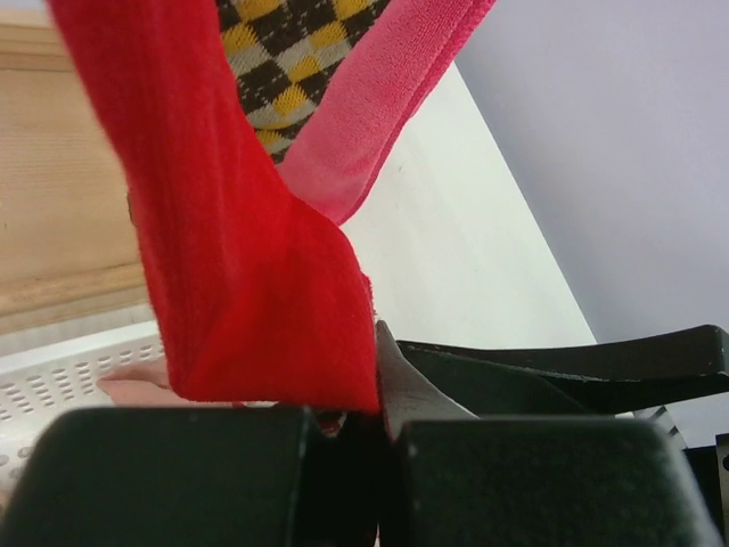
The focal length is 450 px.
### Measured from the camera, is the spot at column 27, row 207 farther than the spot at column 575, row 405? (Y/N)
Y

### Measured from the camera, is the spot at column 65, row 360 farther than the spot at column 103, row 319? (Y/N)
N

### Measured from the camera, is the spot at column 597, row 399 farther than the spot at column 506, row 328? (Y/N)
N

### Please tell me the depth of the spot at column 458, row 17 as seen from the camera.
I'd say 194 millimeters.

